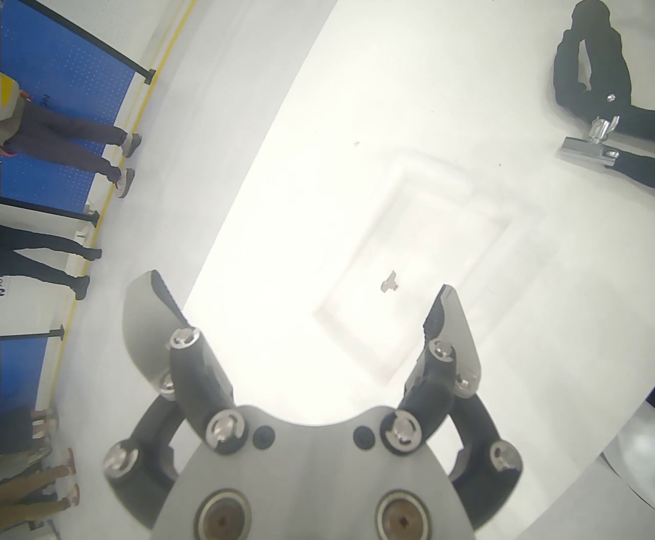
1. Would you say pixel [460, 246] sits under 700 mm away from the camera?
yes
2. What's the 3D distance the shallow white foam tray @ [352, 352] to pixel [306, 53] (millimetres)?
1605
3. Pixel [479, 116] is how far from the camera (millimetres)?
285
